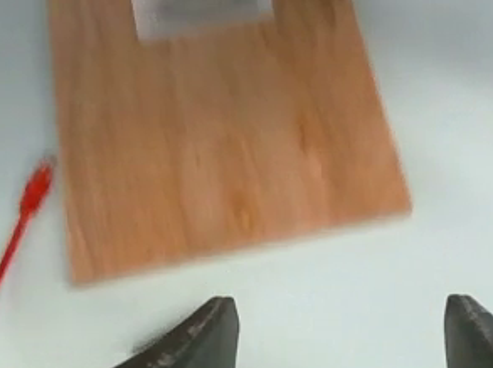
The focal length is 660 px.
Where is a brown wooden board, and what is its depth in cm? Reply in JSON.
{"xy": [231, 138], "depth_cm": 44.1}
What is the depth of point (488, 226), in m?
0.430
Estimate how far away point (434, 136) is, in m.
0.453
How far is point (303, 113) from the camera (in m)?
0.450
